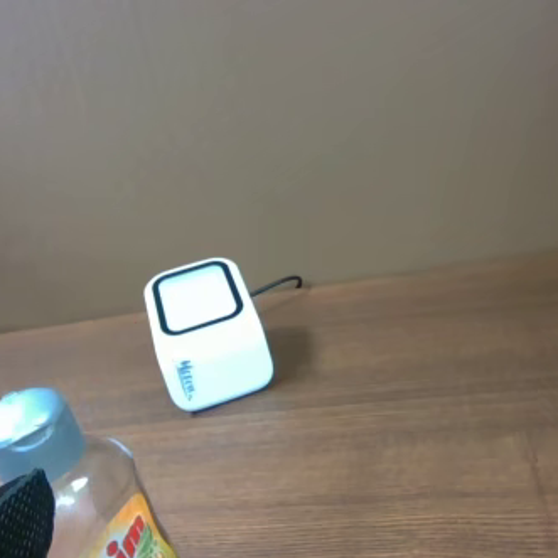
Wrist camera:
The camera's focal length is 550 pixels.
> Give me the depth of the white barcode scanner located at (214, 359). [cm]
About 44.9 cm from the camera.
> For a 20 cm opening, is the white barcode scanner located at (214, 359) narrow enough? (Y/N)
Y
